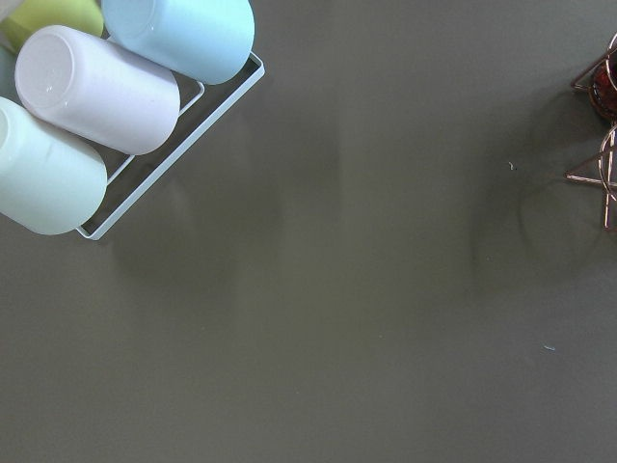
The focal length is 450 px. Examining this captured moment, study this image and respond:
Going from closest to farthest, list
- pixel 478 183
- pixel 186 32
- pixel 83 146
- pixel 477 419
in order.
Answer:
pixel 186 32 → pixel 83 146 → pixel 477 419 → pixel 478 183

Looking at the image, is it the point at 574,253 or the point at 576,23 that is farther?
the point at 576,23

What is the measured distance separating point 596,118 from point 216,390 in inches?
16.83

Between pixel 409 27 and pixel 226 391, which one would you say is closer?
pixel 226 391

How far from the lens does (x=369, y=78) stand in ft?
1.413

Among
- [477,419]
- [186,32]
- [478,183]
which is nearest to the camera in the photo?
[186,32]

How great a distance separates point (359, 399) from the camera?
38.6cm

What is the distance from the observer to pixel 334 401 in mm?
386

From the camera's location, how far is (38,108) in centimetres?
27.0

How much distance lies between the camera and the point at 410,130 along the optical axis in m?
0.422

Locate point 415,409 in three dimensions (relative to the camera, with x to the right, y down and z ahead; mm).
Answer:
(92, 150, 384)

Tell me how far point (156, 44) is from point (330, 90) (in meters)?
0.187

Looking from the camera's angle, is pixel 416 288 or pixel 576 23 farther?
pixel 576 23

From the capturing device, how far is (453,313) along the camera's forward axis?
39.5cm

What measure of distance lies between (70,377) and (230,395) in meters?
0.143

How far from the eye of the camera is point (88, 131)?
0.293 m

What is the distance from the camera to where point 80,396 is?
0.392 metres

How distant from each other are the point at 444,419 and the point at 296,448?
5.07 inches

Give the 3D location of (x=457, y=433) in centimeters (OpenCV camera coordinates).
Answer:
(12.6, 16.9, 38.0)

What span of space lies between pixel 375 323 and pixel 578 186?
0.737 feet

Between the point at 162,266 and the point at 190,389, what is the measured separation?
0.365 ft

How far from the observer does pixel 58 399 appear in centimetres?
39.2

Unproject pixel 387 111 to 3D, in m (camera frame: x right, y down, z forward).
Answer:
(0.074, -0.116, 0.425)
